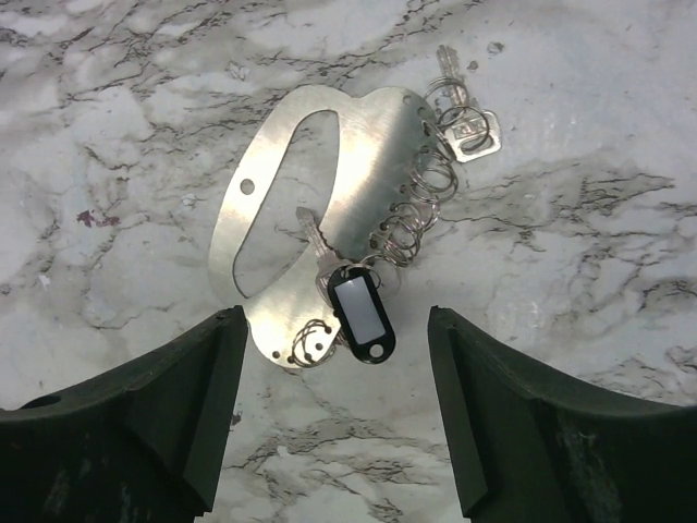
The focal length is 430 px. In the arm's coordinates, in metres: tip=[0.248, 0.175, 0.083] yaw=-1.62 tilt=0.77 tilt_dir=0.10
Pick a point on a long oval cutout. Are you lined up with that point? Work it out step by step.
Long oval cutout: at (296, 194)
Going straight down, the gripper lands at: (356, 294)
Offset right in the picture ≈ -0.031 m
Offset up in the picture ≈ 0.048 m
Picture right, in the arm's axes = (cos(yaw), sin(yaw)) = (cos(-1.62), sin(-1.62)) = (-0.049, -0.999)
Picture up, in the arm's axes = (-sin(yaw), cos(yaw)) = (0.999, -0.049)
Move = offset right × picture right + offset up × picture up = -0.031 × (-0.049, -0.999) + 0.048 × (0.999, -0.049) = (0.049, 0.029) m
New position = tip + move = (0.248, 0.175) + (0.049, 0.029) = (0.297, 0.204) m
Distance to move = √(0.049² + 0.029²) = 0.057 m
Lined up (within 0.02 m)? 0.057 ≥ 0.02, so no
